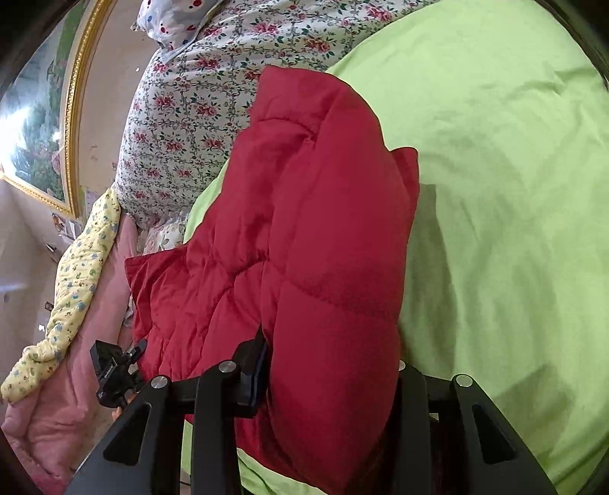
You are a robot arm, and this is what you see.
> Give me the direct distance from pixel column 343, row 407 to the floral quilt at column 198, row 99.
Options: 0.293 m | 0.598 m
0.598 m
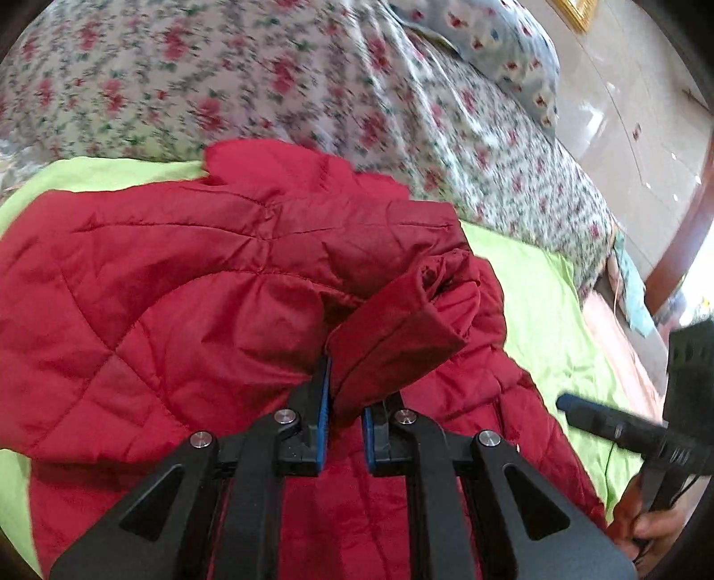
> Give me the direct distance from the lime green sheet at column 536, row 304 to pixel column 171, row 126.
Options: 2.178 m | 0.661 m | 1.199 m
0.661 m
